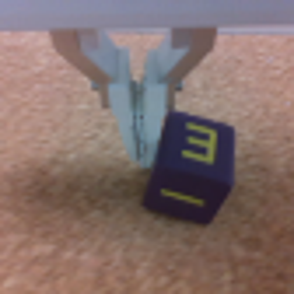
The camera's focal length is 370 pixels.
Can u tell how long the purple block is
Reply in plain English.
About 0.045 meters.
What's the minimum gripper opening that fits around the purple block? Reply in plain English.
I'd estimate 0.032 meters.
Can you tell how far the purple block is from the camera? Reply in plain English.
Depth: 0.152 meters.
